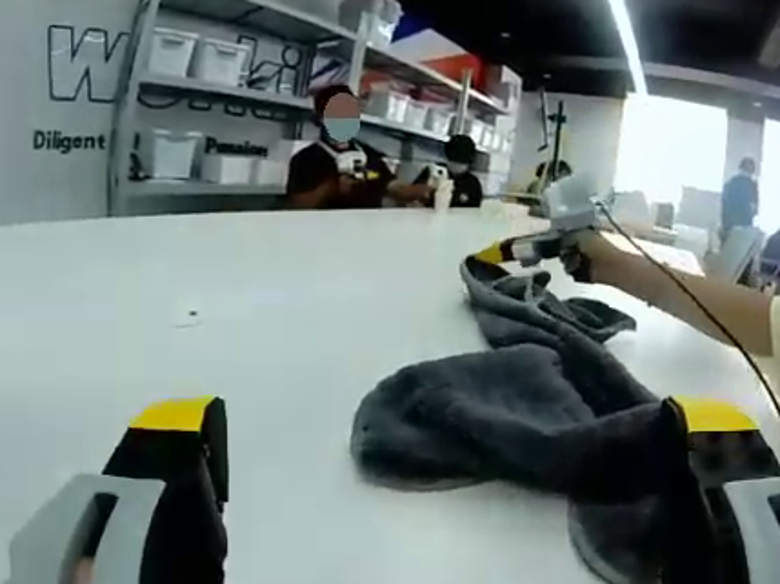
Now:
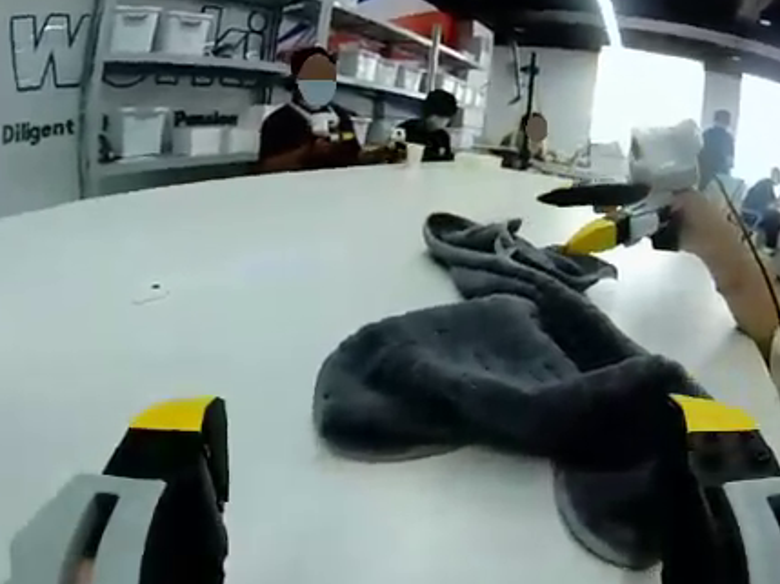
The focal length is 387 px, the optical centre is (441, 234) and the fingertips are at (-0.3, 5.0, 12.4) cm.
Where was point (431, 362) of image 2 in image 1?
[464, 405]
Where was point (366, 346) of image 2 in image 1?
[404, 387]
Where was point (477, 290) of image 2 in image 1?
[502, 339]
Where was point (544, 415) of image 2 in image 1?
[562, 455]
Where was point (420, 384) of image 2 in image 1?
[454, 425]
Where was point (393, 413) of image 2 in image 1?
[427, 447]
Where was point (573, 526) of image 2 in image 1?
[584, 554]
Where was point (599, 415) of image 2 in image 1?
[610, 456]
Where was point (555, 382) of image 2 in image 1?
[573, 425]
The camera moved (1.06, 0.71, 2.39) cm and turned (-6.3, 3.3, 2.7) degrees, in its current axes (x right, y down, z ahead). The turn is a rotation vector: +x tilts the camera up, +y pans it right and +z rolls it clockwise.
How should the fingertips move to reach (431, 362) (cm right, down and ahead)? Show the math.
In image 1: (464, 405)
Lens distortion: too large to triangulate
Depth by eye ≈ 20.2 cm
Right of the camera ≈ -0.5 cm
Down from the camera ≈ 7.0 cm
From the fingertips = (right, down, depth) - fingertips = (-0.5, 7.0, 20.2) - (-0.3, 5.0, 12.4) = (-0.2, 2.0, 7.8) cm
Between the fingers? no
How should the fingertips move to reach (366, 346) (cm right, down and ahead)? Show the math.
In image 1: (404, 387)
Lens distortion: too large to triangulate
Depth by eye ≈ 22.3 cm
Right of the camera ≈ -4.5 cm
Down from the camera ≈ 6.7 cm
From the fingertips = (right, down, depth) - fingertips = (-4.5, 6.7, 22.3) - (-0.3, 5.0, 12.4) = (-4.2, 1.7, 9.9) cm
Between the fingers? no
